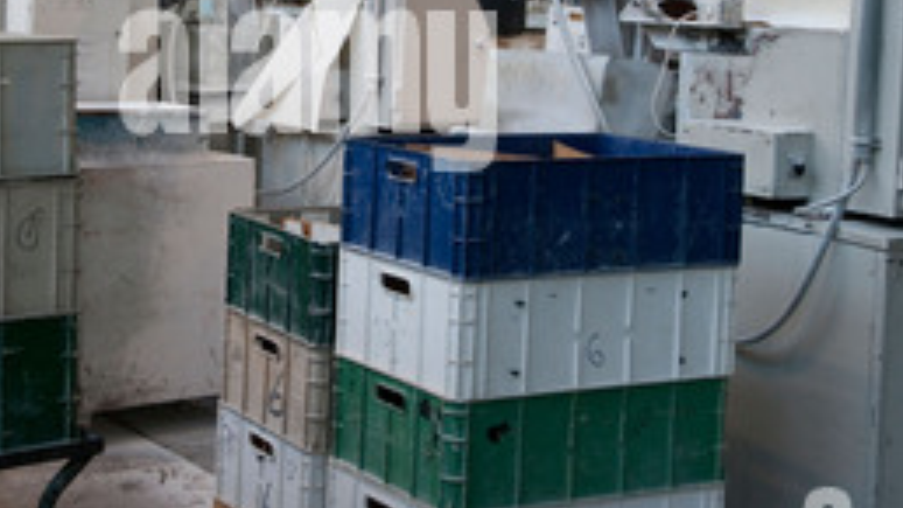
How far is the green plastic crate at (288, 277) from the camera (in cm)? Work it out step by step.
Edges: (310, 210), (311, 344)
Actual size ~ 31.0 cm
Apparent size = sqrt((311 - 310)**2 + (344 - 210)**2) = 134 px
Focal length ~ 1570 px
Distance from the camera = focal length * actual size / apparent size = 1570 * 31.0 / 134 = 363.2 cm
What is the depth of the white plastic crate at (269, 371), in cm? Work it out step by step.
Edges: (227, 309), (323, 452)
Actual size ~ 40.0 cm
Apparent size = sqrt((323 - 227)**2 + (452 - 309)**2) = 172 px
Distance from the camera = focal length * actual size / apparent size = 1570 * 40.0 / 172 = 365.1 cm
